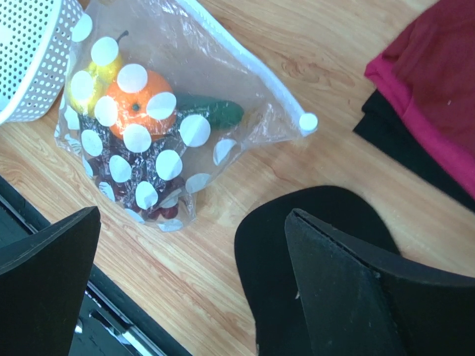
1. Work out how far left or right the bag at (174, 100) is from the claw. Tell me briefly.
That's 1.5 centimeters left.
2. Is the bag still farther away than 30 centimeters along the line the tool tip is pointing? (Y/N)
N
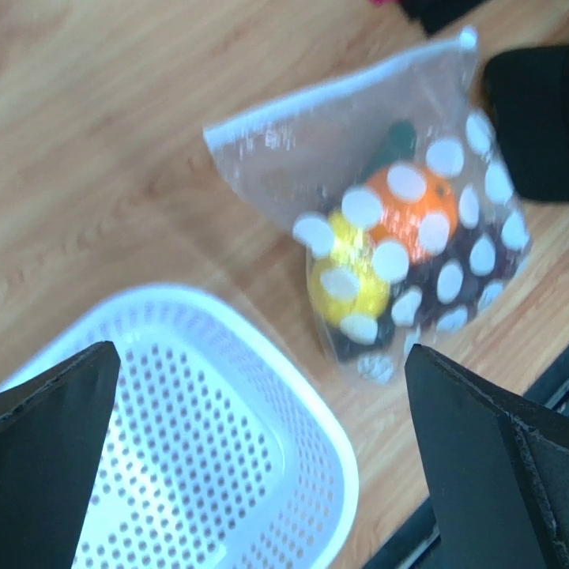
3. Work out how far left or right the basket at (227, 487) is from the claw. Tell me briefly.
That's 3.1 centimeters left.
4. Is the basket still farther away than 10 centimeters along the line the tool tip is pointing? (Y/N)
N
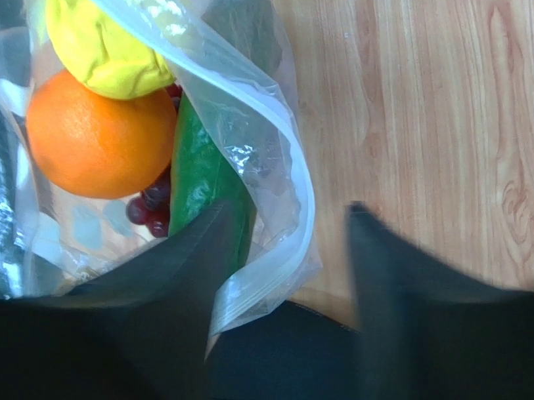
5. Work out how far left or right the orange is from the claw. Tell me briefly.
That's 8.8 centimeters left.
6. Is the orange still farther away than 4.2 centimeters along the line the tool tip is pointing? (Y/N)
Y
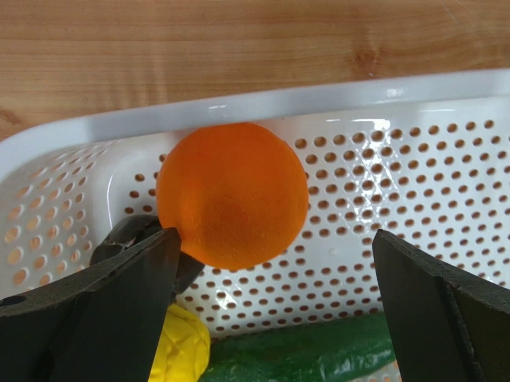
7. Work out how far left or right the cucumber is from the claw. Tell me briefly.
That's 4.1 centimeters right.
